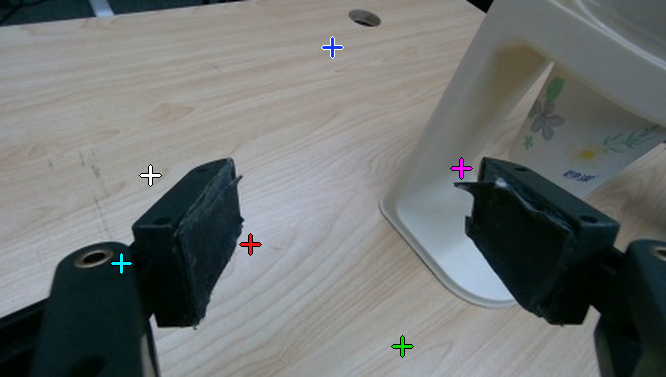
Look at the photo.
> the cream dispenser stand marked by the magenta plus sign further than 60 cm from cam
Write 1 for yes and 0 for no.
0
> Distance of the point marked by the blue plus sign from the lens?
approximately 43.9 cm
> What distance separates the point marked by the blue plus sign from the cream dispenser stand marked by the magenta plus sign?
approximately 24.6 cm
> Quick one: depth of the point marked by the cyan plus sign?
approximately 6.6 cm
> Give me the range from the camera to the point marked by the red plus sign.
approximately 25.4 cm
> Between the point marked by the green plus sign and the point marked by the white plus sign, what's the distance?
approximately 23.1 cm
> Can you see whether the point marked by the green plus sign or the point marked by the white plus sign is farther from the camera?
the point marked by the white plus sign
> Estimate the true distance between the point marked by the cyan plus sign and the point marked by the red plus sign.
approximately 19.1 cm
